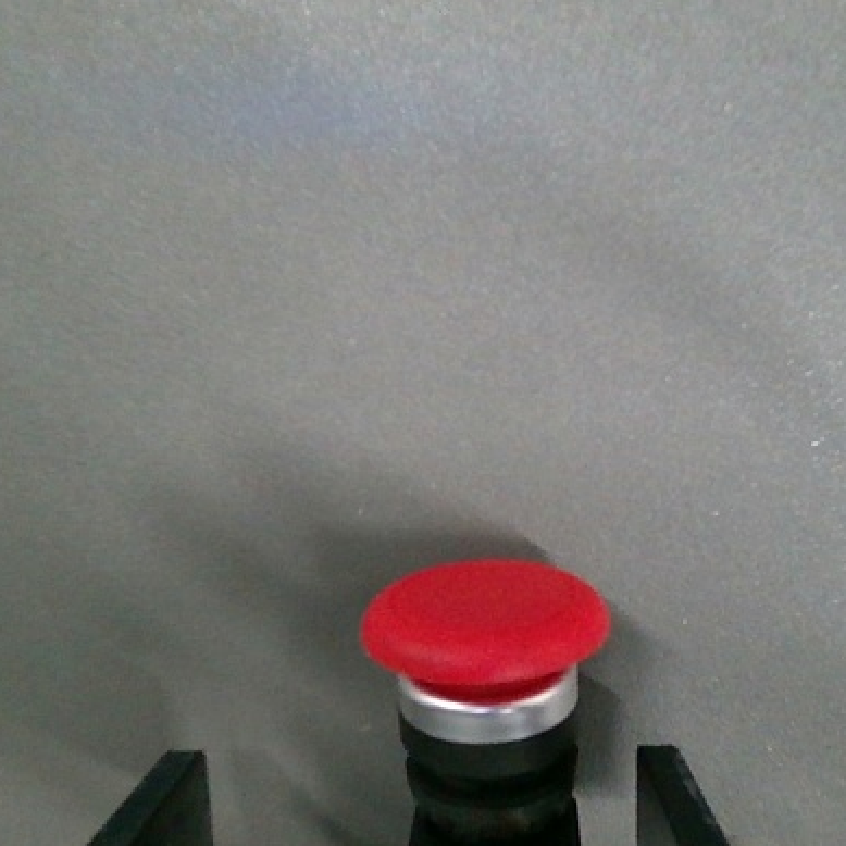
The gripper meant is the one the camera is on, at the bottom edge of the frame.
Input: left shift needed to align gripper with the red button?
Output: no
Input: To aim straight at the red button, how far up or down in the gripper frame should the gripper travel? No need to be exact.
Output: up: 45 millimeters
Input: How far off is the red button from whoever took this picture? No need to be exact.
Output: 125 millimeters
